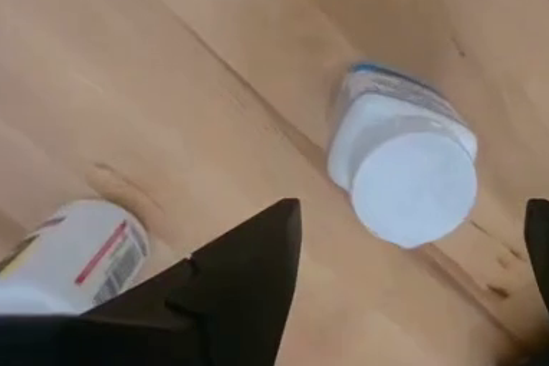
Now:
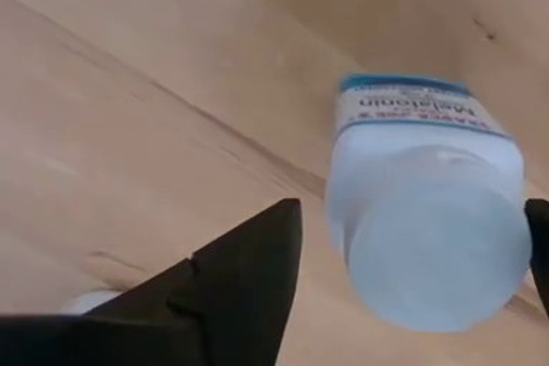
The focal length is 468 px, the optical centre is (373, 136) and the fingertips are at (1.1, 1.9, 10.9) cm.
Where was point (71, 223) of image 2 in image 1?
[86, 134]
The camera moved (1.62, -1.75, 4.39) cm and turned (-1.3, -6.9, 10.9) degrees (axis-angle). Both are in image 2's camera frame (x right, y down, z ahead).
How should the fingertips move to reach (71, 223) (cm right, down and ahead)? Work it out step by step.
Same point in image 1: (86, 134)
Lens distortion: small
Without the rotation = (86, 134) rotated by (1.3, 6.9, -10.9) degrees = (162, 170)
Parallax in x = 162 - 71 = 91 px
Pixels from centre = 162 - 373 = -211 px
Depth = (focal length · move right - pixels from centre · move ahead) / parallax = (468 · 1.62 - (-211) · 4.39) / 91 = (758.16 - (-926.29)) / 91 = 1684.45 / 91 = 18.5 cm
Right of the camera ≈ -12.1 cm
Down from the camera ≈ 3.5 cm
From the fingertips = (right, down, depth) - fingertips = (-12.1, 3.5, 18.5) - (1.1, 1.9, 10.9) = (-13.2, 1.6, 7.6) cm
Between the fingers? no
